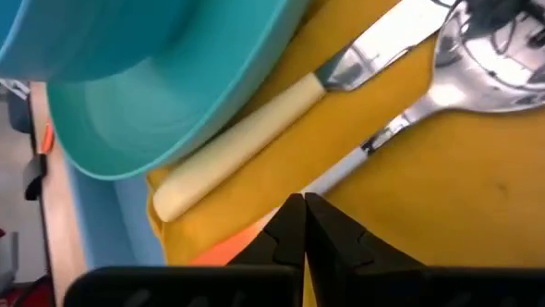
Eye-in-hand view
the knife at pixel [245, 156] z distance from camera ... 5.5 inches.
measured depth of the spot at pixel [417, 251] ... 3.8 inches.
the spot at pixel [243, 220] z-depth ... 5.6 inches.
sensor-to-spot at pixel [387, 251] distance ... 2.5 inches.
